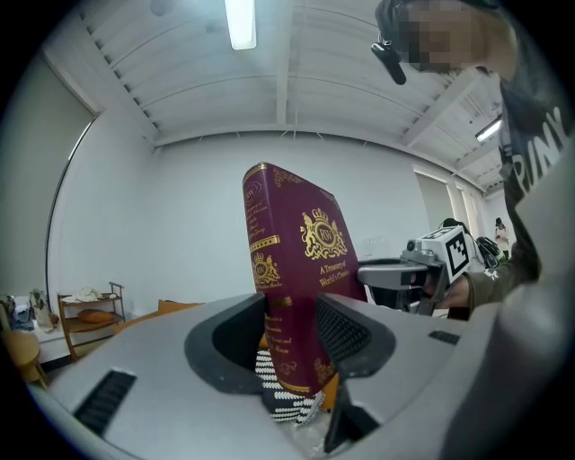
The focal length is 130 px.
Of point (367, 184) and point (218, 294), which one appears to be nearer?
point (218, 294)

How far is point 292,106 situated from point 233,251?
6.123ft

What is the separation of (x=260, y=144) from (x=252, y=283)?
1.721 meters

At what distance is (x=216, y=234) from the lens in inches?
53.22

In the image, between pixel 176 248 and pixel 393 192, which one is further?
pixel 393 192

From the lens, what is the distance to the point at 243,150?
1.590 meters

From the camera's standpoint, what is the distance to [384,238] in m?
1.191

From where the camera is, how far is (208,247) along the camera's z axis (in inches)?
51.82

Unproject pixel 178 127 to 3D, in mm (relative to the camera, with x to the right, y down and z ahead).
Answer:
(-1633, -1517, 1383)

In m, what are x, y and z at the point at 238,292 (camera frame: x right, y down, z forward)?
(-0.505, 0.639, 1.250)

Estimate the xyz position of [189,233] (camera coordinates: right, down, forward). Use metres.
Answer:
(-1.121, 0.044, 1.329)

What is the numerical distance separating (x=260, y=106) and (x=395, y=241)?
2.412 meters

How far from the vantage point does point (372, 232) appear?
147.5 centimetres

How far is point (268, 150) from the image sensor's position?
1608mm

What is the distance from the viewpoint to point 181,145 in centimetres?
156.8

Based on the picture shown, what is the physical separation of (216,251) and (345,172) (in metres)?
1.814

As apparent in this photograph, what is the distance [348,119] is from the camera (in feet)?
4.841

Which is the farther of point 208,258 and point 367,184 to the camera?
point 367,184

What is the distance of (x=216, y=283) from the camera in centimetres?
124.7

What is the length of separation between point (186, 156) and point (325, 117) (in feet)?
6.617

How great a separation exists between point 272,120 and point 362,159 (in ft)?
4.487
